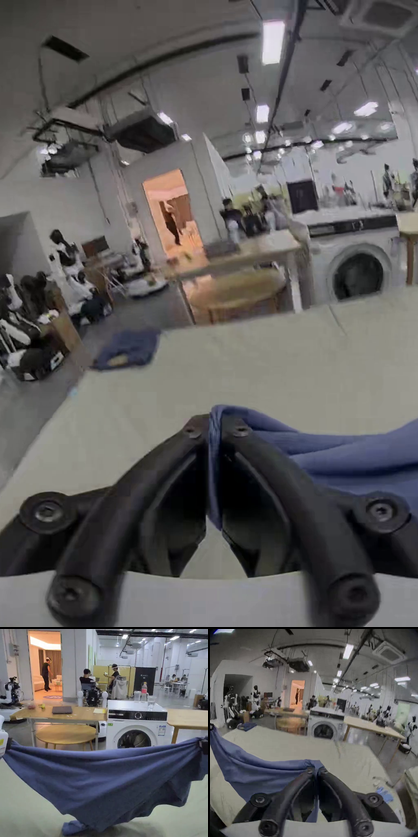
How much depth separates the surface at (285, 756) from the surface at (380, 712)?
9.7 ft
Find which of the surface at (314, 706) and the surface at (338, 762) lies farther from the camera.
The surface at (314, 706)
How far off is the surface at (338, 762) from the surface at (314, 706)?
7.6 ft
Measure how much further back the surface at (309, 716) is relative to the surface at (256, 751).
2.3 ft
